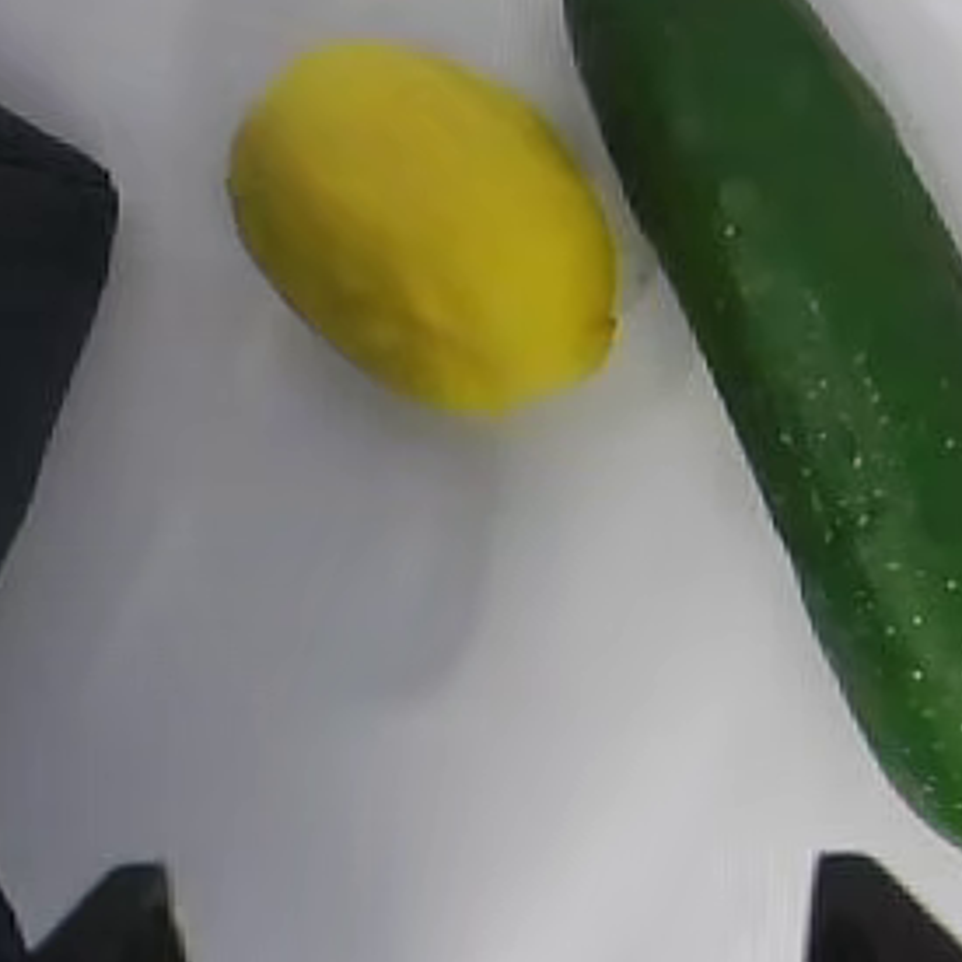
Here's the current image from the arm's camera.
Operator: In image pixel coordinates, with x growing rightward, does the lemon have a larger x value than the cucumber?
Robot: no
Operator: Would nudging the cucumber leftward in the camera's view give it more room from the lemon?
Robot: no
